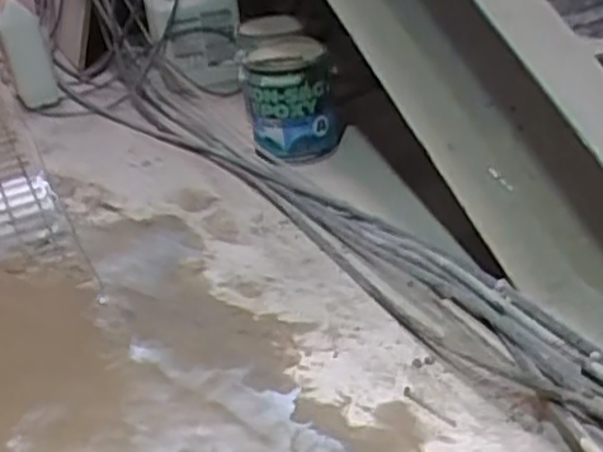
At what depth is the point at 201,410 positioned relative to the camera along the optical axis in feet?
2.926

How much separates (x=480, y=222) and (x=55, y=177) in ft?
3.153

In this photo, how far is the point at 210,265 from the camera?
3.907ft

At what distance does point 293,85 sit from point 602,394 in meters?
0.838

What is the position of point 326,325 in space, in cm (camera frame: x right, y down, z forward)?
(3.3, 13.1, 101.4)

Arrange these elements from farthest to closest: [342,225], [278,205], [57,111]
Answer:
1. [57,111]
2. [278,205]
3. [342,225]

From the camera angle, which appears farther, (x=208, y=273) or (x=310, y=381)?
(x=208, y=273)

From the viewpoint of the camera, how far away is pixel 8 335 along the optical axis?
109.5 cm

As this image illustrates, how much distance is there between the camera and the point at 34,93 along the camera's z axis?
199.1cm

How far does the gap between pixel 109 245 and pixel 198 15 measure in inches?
37.14

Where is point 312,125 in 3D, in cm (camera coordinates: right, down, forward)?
(2.2, -19.3, 147.2)

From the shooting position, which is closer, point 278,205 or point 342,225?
point 342,225

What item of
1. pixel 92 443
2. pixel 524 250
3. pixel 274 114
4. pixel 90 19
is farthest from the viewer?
pixel 90 19

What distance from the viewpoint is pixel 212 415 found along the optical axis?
2.882 feet

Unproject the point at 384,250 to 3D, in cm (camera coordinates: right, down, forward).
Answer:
(12.0, 3.6, 112.3)

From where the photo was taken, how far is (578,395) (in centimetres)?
76.1

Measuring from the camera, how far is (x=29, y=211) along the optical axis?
1471 mm

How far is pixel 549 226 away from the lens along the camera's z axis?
93.7 centimetres

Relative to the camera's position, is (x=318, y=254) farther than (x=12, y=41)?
No

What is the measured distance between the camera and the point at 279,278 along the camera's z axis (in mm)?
1124

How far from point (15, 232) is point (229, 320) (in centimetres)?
55.2

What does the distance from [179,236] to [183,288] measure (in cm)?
13.7

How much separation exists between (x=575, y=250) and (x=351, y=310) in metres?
0.295
